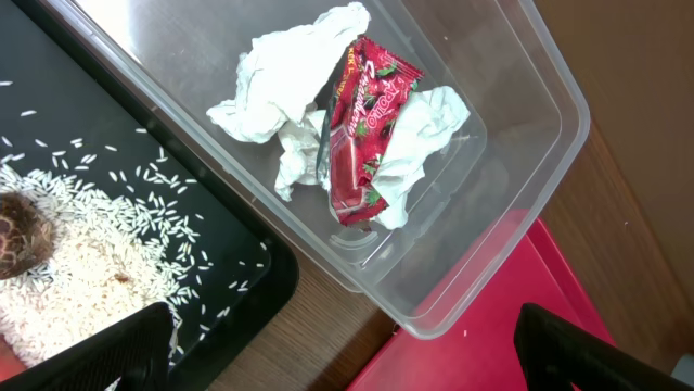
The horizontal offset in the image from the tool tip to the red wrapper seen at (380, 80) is 2.3 cm to the right.
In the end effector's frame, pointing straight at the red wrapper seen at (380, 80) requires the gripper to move up.
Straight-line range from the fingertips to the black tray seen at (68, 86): 21.8 cm.
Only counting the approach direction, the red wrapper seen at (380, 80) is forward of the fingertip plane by 18.1 cm.
